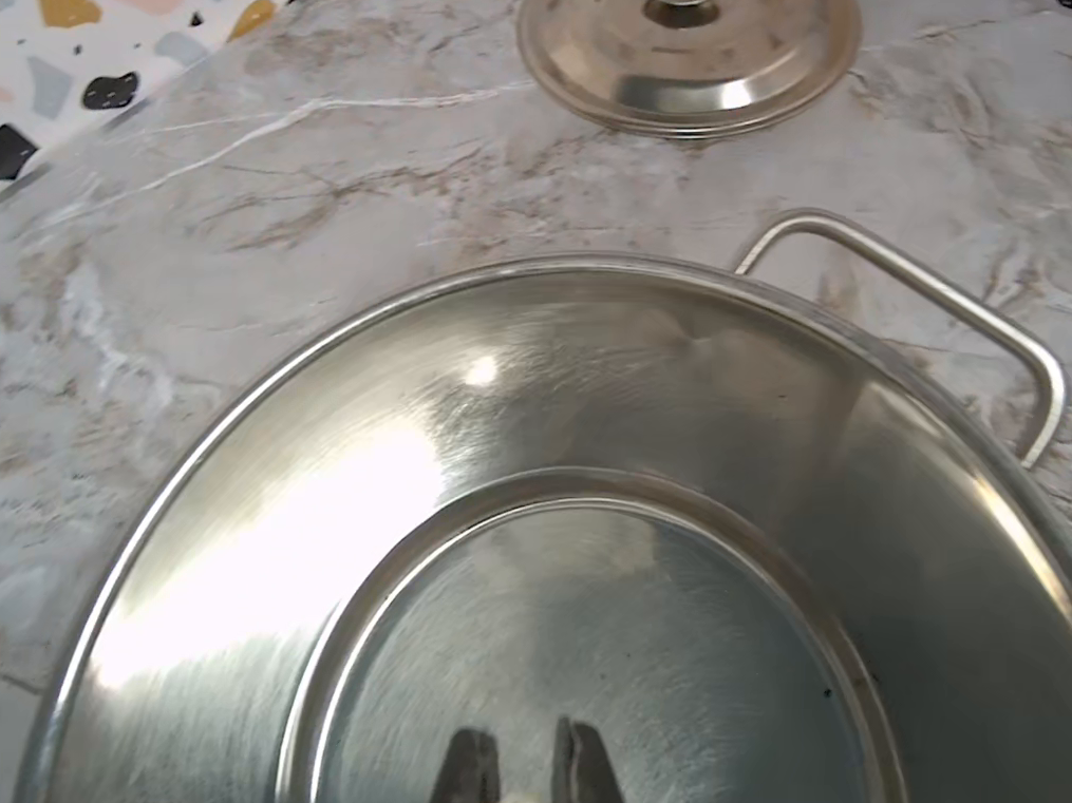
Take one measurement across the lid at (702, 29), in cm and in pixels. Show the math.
True size ≈ 25.9 cm
Edge pixels: (518, 29), (860, 29)
Apparent size = 860 − 518 = 342 px
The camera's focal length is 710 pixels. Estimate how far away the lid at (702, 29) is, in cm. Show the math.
Depth = focal length × true size ÷ apparent size = 710 × 25.9 ÷ 342 = 53.8 cm
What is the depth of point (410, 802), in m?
0.304
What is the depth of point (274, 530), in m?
0.249
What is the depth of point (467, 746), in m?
0.095
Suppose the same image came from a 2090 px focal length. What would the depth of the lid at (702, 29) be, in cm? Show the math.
Depth = focal length × true size ÷ apparent size = 2090 × 25.9 ÷ 342 = 158.3 cm
